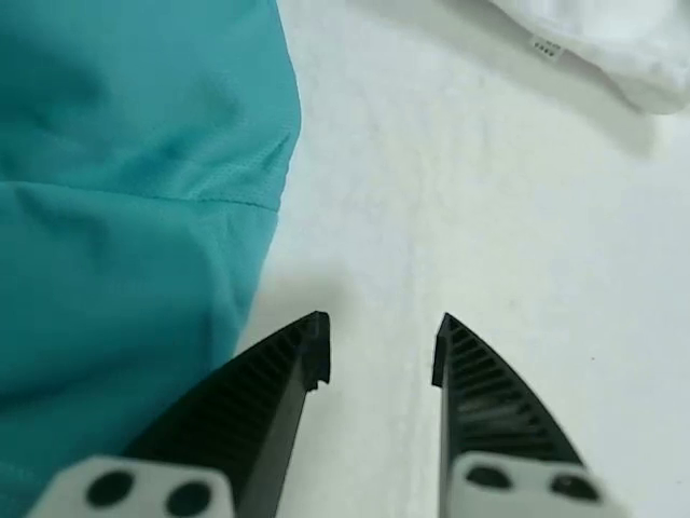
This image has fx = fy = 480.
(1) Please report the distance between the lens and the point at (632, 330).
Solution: 186 millimeters
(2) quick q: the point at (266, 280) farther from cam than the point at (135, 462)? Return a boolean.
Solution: True
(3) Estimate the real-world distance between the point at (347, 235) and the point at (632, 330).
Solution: 117 millimeters
